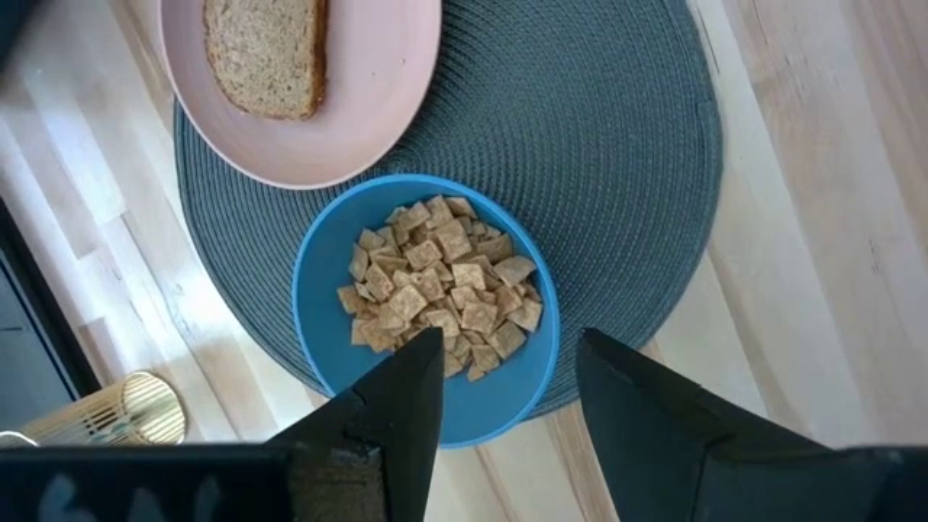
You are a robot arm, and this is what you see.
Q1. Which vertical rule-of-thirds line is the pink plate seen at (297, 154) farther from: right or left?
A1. Right

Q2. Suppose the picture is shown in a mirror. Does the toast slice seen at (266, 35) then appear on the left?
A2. No

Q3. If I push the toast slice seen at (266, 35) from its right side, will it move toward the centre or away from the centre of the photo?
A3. Away from the centre

